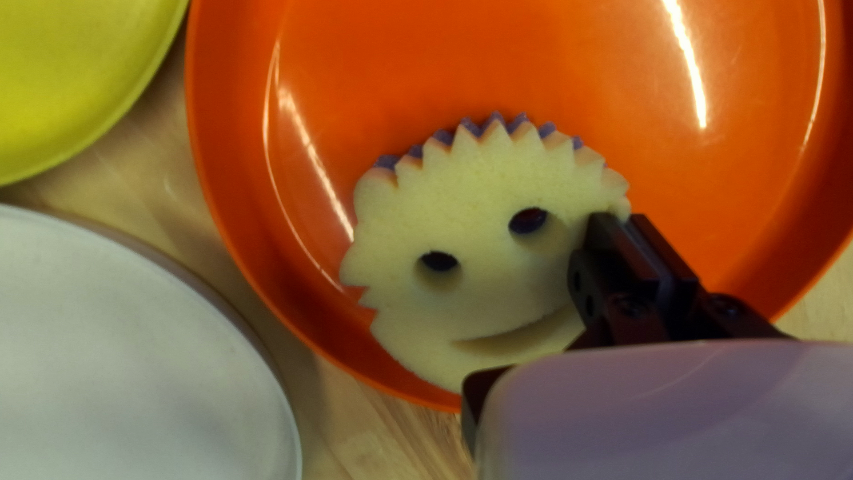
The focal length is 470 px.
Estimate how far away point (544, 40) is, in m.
0.17
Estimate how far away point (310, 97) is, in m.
0.18
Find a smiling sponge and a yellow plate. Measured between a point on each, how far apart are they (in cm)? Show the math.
Smiling sponge: pixel (475, 207), depth ≈ 15.1 cm
Yellow plate: pixel (84, 47), depth ≈ 17.0 cm
Gap in the image plane ≈ 15.1 cm
Depth gap = 17.0 − 15.1 = 1.9 cm
Straight-line distance = √(gap in the image plane² + depth gap²) = √(15.1² + 1.9²) = 15.2 cm
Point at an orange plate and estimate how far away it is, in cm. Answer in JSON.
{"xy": [697, 86], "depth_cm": 18.1}
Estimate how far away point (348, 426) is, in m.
0.25
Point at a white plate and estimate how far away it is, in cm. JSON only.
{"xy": [143, 399], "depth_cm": 23.9}
